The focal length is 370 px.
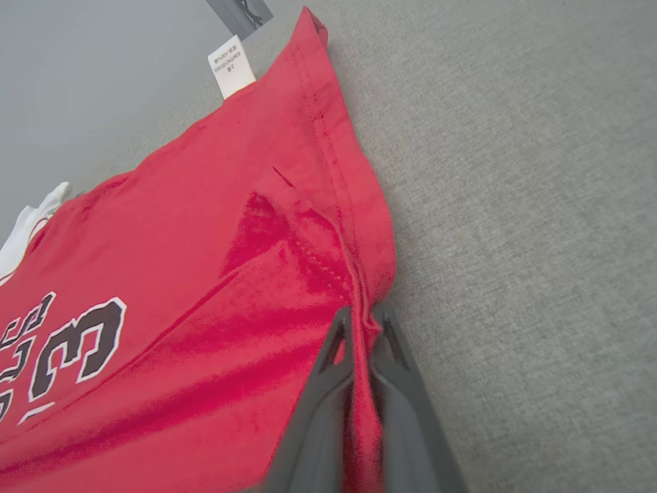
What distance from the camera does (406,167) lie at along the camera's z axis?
0.14 m

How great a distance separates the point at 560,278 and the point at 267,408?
93mm

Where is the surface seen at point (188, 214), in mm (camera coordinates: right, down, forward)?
(-72, -16, 195)

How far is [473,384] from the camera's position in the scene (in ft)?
0.30

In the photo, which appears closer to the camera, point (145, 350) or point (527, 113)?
point (527, 113)

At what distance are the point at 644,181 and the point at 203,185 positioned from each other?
7.41 inches

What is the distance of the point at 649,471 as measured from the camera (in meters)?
0.07

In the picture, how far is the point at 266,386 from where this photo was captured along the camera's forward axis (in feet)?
0.39

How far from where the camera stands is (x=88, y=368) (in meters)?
0.17

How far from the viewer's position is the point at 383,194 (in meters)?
0.14

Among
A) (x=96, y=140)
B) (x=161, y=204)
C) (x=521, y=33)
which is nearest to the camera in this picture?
(x=521, y=33)

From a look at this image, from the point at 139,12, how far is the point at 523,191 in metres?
0.68

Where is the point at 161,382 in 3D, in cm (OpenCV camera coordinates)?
(-6.1, 5.0, 13.8)

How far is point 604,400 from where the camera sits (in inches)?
2.99

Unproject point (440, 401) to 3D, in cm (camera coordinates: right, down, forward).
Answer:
(3.0, 4.1, 9.5)

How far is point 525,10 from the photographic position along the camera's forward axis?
14.8cm

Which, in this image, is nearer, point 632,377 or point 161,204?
point 632,377

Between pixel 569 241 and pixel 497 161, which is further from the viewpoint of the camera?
pixel 497 161

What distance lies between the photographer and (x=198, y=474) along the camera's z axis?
0.378ft

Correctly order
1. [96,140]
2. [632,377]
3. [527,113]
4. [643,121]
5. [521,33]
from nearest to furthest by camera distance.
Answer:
[632,377] < [643,121] < [527,113] < [521,33] < [96,140]

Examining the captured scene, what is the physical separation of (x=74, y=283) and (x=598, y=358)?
0.25m

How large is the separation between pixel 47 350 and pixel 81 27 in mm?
598

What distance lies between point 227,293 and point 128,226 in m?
0.12
